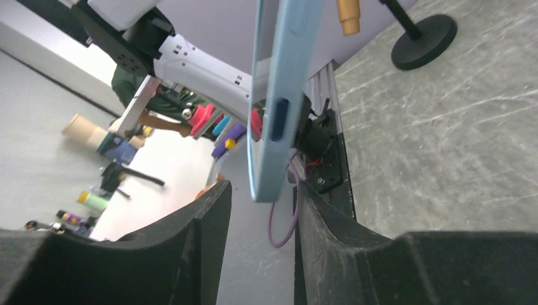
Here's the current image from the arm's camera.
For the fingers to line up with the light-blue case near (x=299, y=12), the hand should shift 1.3 cm to the right.
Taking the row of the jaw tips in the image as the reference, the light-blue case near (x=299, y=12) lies above it.
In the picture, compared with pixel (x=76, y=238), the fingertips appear higher.
